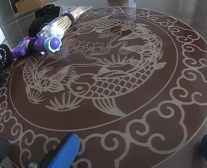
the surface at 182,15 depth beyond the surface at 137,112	113 millimeters.
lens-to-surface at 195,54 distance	158 millimeters.
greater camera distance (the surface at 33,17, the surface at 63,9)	The surface at 33,17.
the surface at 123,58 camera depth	174 millimeters.
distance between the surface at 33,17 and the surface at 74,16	240 millimeters.
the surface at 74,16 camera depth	256 millimeters.
